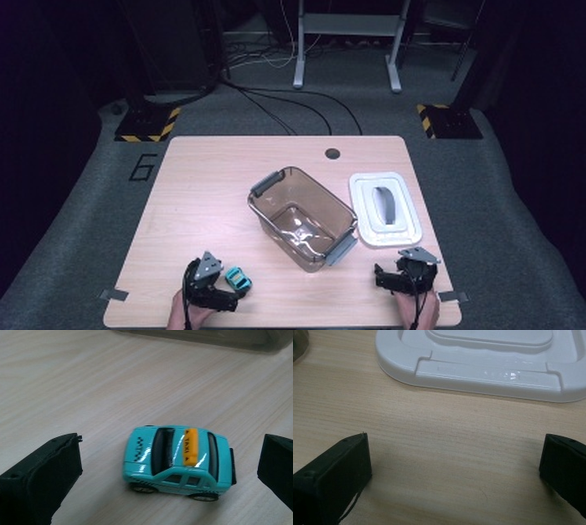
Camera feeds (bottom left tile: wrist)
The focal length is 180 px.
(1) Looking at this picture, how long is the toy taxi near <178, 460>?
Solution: About 6.7cm
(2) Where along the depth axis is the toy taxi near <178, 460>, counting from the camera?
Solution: About 10.0cm
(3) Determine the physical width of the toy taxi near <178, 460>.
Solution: About 4.2cm
